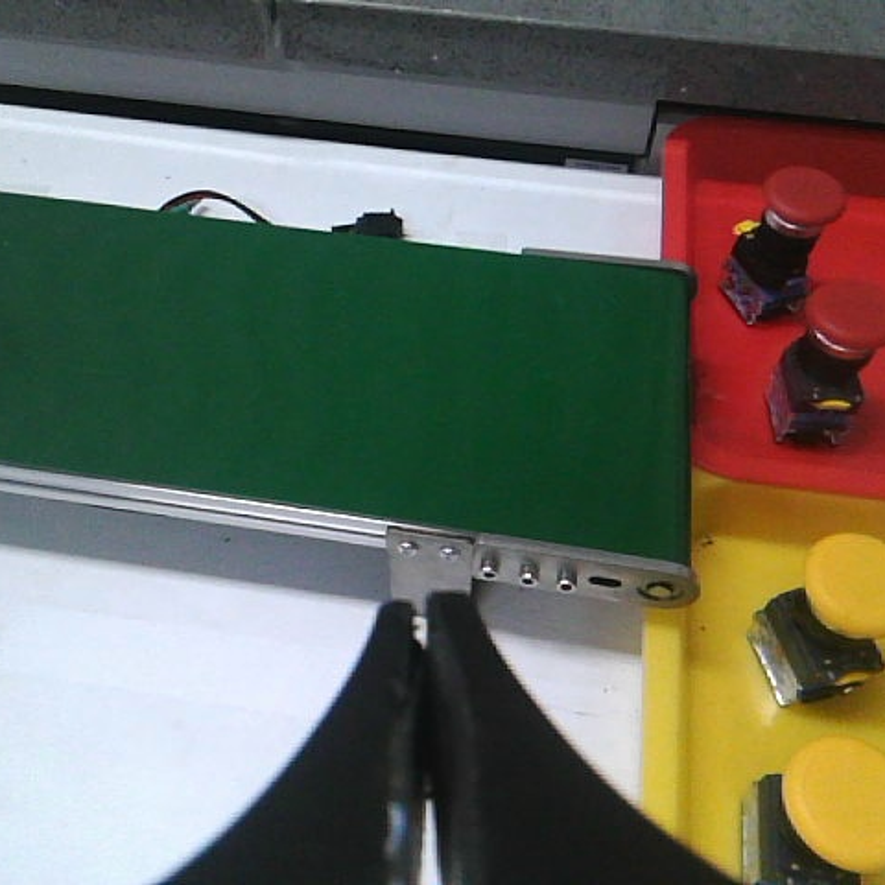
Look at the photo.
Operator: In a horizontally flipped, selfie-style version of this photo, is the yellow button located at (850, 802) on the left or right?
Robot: left
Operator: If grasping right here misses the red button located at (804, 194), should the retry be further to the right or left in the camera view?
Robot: right
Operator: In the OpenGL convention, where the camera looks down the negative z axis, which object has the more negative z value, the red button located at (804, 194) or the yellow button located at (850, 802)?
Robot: the red button
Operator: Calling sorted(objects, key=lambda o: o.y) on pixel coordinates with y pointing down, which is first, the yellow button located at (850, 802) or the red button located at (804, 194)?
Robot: the red button
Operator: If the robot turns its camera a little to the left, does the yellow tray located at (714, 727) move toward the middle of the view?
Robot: no
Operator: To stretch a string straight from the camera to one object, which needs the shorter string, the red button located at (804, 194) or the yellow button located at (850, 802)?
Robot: the yellow button
